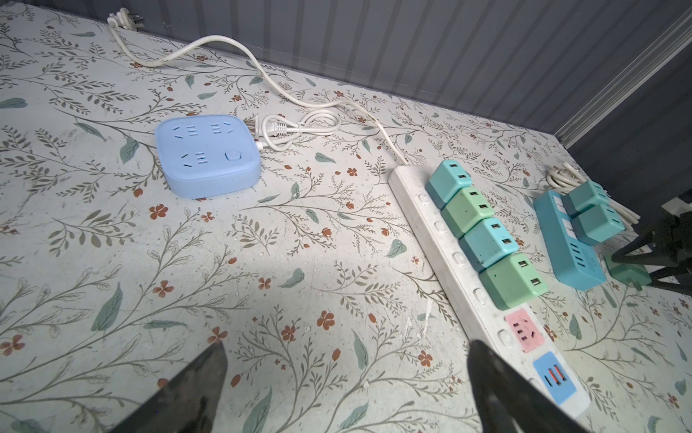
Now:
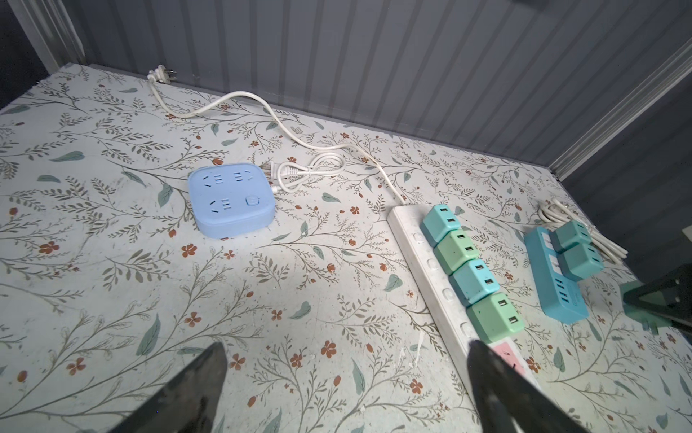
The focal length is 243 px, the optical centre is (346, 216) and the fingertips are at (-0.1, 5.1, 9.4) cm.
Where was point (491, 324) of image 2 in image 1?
[510, 288]
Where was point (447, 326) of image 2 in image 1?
[458, 292]
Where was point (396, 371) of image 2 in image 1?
[403, 342]
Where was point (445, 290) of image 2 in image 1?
[455, 254]
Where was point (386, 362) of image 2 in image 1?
[392, 333]
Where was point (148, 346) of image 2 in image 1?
[106, 320]
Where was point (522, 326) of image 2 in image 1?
[544, 288]
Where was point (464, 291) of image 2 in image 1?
[477, 254]
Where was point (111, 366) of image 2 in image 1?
[58, 343]
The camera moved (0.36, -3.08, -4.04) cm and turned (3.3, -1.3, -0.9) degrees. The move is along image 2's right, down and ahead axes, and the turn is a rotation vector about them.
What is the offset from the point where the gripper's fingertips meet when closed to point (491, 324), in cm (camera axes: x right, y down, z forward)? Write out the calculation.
Same point in image 1: (510, 288)
Lens distortion: small
Corrected for the turn = (510, 288) rotated by (-3.3, 1.3, 0.9) degrees = (520, 308)
Shift in x = 520 - 491 = 29 px
Pixels from centre = 520 - 346 = 174 px
Depth = (focal length * move right - pixels from centre * move ahead) / shift = (243 * 0.36 - 174 * (-4.04)) / 29 = (87.48 - (-702.96)) / 29 = 790.44 / 29 = 27.3 cm
Right of the camera ≈ 16.4 cm
Down from the camera ≈ 11.3 cm
From the fingertips = (right, down, depth) - fingertips = (16.4, 11.3, 27.3) - (-0.1, 5.1, 9.4) = (16.5, 6.2, 17.9) cm
Would the fingertips close on that exact spot? no
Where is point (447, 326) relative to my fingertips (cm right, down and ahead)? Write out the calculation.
Same point in image 1: (458, 292)
Lens distortion: small
Corrected for the turn = (458, 292) rotated by (-3.3, 1.3, 0.9) degrees = (466, 310)
Shift in x = 466 - 447 = 19 px
Pixels from centre = 466 - 346 = 120 px
Depth = (focal length * move right - pixels from centre * move ahead) / shift = (243 * 0.36 - 120 * (-4.04)) / 19 = (87.48 - (-484.8)) / 19 = 572.28 / 19 = 30.1 cm
Right of the camera ≈ 12.4 cm
Down from the camera ≈ 12.7 cm
From the fingertips = (right, down, depth) - fingertips = (12.4, 12.7, 30.1) - (-0.1, 5.1, 9.4) = (12.5, 7.6, 20.7) cm
Would the fingertips close on that exact spot? no
